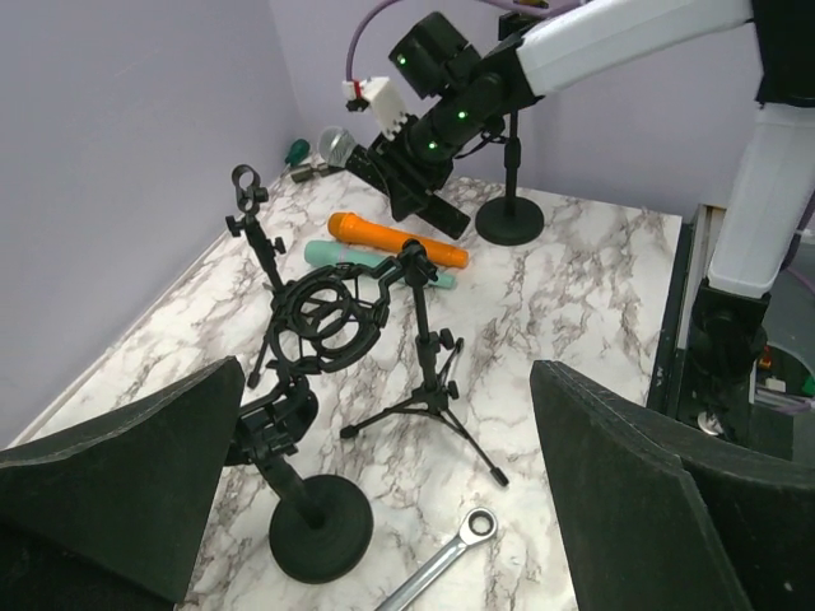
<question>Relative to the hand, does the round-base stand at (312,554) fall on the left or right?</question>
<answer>Relative to my fingers, the round-base stand at (312,554) is on my left.</answer>
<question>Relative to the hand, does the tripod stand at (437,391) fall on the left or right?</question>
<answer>Relative to my fingers, the tripod stand at (437,391) is on my right.</answer>
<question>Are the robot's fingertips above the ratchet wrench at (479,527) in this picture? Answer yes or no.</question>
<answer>Yes.</answer>
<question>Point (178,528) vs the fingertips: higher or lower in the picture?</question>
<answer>Point (178,528) is lower in the picture.</answer>
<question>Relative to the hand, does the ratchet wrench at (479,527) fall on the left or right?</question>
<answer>Relative to my fingers, the ratchet wrench at (479,527) is on my right.</answer>
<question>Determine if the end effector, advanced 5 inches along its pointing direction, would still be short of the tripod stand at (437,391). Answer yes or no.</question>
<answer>Yes.</answer>
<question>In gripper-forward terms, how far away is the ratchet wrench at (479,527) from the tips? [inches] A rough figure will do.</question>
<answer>Looking down the gripper's axis, the fingertips are behind the ratchet wrench at (479,527) by 3 inches.</answer>
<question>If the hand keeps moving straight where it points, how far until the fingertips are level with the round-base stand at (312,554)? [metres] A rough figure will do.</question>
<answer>In the pointing direction, the distance still to close between the jaws and the round-base stand at (312,554) is 0.05 metres.</answer>
